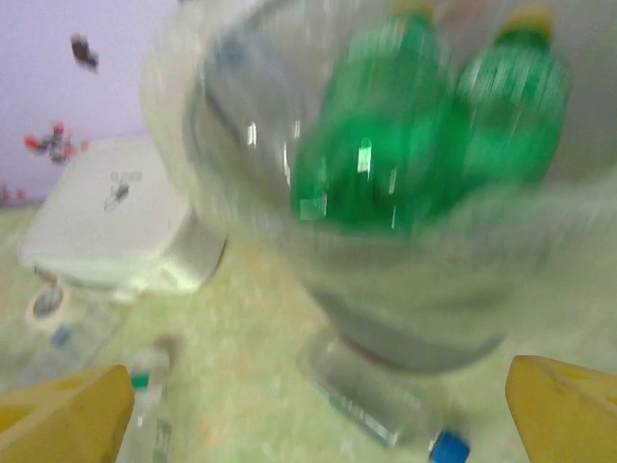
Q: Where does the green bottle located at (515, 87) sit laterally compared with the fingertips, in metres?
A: Looks like 0.10 metres to the right.
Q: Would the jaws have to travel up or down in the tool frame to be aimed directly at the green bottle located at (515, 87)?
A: To aim directly at the green bottle located at (515, 87), the end effector must shift, in its own frame, up.
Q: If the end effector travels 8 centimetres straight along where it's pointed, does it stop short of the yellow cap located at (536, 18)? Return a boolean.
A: True
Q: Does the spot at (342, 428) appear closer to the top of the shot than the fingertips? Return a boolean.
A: False.
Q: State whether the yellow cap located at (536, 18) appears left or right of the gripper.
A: Right.
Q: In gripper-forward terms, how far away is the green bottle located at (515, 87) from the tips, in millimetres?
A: The green bottle located at (515, 87) is 132 millimetres ahead.
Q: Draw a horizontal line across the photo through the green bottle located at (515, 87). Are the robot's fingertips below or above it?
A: The robot's fingertips appear below the green bottle located at (515, 87) in the photo.
